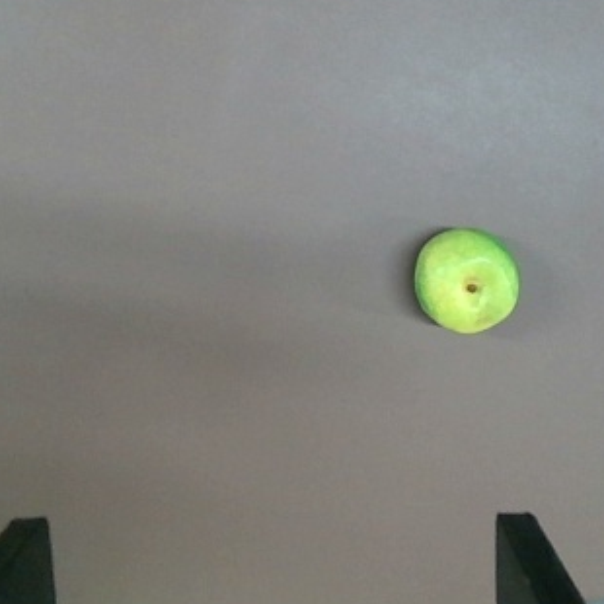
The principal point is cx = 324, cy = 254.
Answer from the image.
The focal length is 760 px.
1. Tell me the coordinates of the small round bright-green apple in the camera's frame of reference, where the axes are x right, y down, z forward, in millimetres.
[105, 12, 565]
